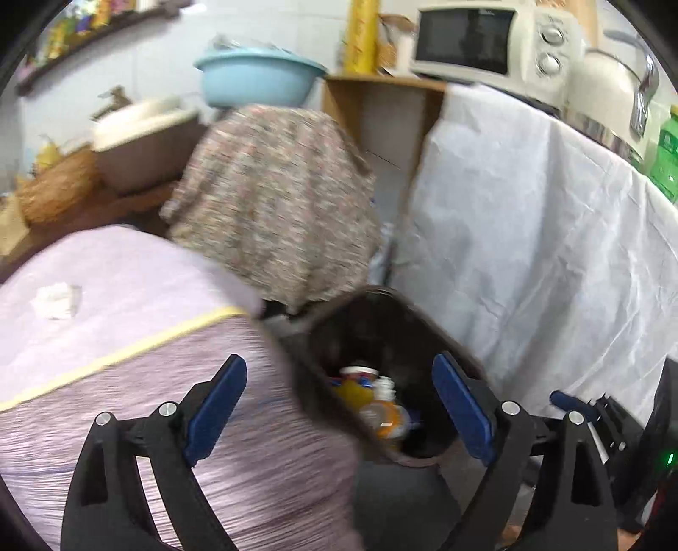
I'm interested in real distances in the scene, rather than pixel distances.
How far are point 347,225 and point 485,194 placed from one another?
1.365 ft

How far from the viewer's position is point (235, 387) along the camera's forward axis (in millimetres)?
94

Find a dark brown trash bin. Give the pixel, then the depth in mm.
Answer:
(424, 322), 430 mm

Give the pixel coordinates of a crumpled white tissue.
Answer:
(57, 301)

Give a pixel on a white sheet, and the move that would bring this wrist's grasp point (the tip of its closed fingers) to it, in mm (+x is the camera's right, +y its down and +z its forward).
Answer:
(530, 254), offset (298, -81, 196)

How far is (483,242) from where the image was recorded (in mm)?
380

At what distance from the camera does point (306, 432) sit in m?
0.152

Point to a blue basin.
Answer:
[259,79]

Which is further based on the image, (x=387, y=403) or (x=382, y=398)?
(x=382, y=398)

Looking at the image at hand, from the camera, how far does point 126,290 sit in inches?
8.39

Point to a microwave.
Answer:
[487, 43]

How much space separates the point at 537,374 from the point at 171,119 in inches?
30.41

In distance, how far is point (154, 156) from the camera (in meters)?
0.358

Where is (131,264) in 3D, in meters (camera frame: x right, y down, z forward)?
(-0.255, -0.024, 0.241)

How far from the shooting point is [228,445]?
5.28 inches

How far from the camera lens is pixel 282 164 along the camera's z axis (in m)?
0.512

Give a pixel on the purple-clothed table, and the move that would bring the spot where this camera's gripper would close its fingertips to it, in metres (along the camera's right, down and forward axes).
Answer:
(127, 382), offset (-0.174, 0.045, 0.017)

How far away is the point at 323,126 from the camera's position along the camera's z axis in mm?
512

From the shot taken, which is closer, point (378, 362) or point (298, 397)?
point (298, 397)

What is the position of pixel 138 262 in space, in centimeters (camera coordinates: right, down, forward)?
(-24.5, -2.6, 24.4)

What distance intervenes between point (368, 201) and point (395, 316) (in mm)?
392

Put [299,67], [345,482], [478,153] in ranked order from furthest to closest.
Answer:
[299,67]
[478,153]
[345,482]

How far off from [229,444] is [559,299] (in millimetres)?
417
